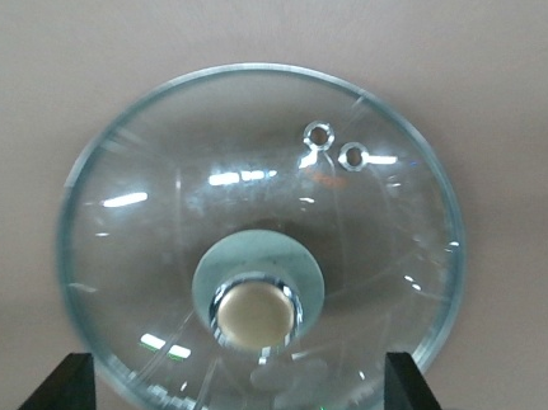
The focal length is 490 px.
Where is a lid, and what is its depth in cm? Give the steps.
Location: (155, 212)
Opposite edges: (57, 252), (464, 252)
Size in pixels = 464 - 57 = 407 px
True size: about 23.7 cm
Depth = focal length * true size / size in pixels = 490 * 23.7 / 407 = 28.5 cm
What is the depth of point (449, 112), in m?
0.269
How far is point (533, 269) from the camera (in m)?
0.291
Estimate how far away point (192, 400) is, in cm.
31.2
